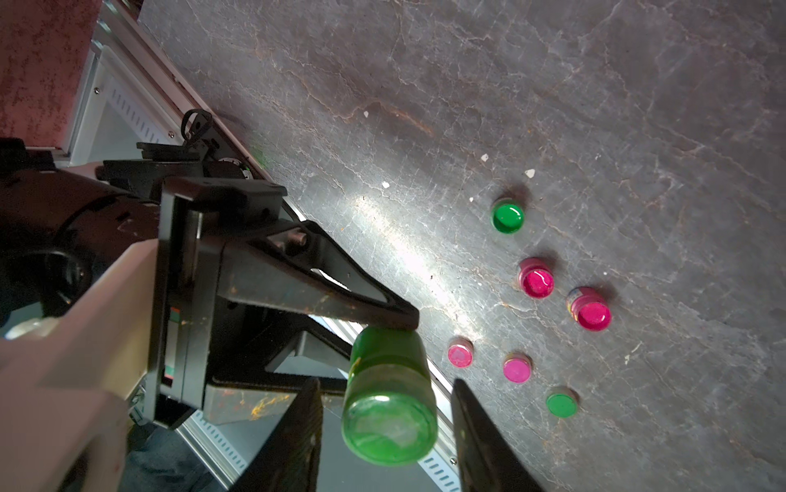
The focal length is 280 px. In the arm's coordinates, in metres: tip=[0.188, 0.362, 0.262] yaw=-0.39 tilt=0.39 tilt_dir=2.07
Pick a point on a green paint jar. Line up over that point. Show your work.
Green paint jar: pixel (389, 419)
Spot straight below the gripper: (389, 398)
Error right in the picture ~ 0.002 m
Error up in the picture ~ -0.004 m
Picture right, in the arm's axes = (cos(yaw), sin(yaw)) = (cos(-0.39), sin(-0.39)) = (0.925, -0.380)
Picture up, in the arm's axes = (-sin(yaw), cos(yaw)) = (0.380, 0.925)
Move = error right * picture right + error up * picture up = 0.002 * (0.925, -0.380) + (-0.004) * (0.380, 0.925) = (0.000, -0.004) m
Goal = tip + move = (0.188, 0.362) + (0.000, -0.004) = (0.188, 0.358) m
Length of the move = sqrt(0.000**2 + (-0.004)**2) = 0.004 m
Lined up already (within 0.02 m)? 0.004 < 0.02, so yes
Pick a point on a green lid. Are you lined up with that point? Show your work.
Green lid: pixel (506, 210)
Spot straight below the gripper: (389, 398)
Error right in the picture ~ 0.053 m
Error up in the picture ~ 0.037 m
Picture right, in the arm's axes = (cos(yaw), sin(yaw)) = (cos(-0.39), sin(-0.39)) = (0.925, -0.380)
Picture up, in the arm's axes = (-sin(yaw), cos(yaw)) = (0.380, 0.925)
Move = error right * picture right + error up * picture up = 0.053 * (0.925, -0.380) + 0.037 * (0.380, 0.925) = (0.063, 0.014) m
Goal = tip + move = (0.188, 0.362) + (0.063, 0.014) = (0.251, 0.376) m
Length of the move = sqrt(0.063**2 + 0.014**2) = 0.065 m
Lined up (within 0.02 m)? 0.065 >= 0.02, so no
